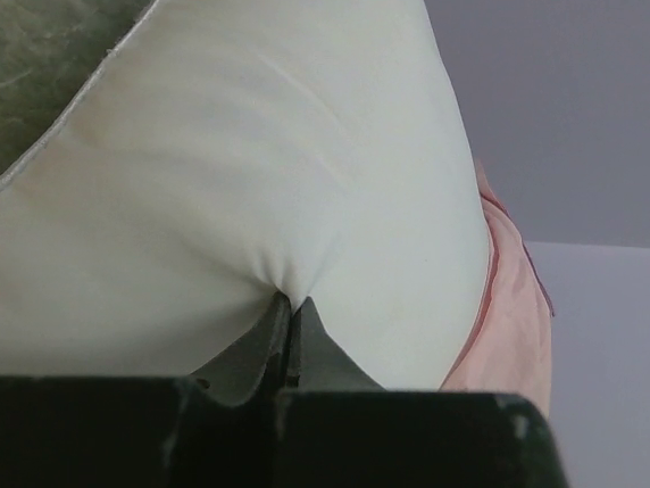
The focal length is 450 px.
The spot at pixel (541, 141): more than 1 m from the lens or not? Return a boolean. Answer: False
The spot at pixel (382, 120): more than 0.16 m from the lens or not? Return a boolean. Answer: True
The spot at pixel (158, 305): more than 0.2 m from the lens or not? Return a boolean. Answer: False
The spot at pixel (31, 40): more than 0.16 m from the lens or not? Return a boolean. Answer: True
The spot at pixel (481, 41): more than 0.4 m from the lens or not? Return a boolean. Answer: True
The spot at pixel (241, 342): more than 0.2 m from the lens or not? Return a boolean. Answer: False
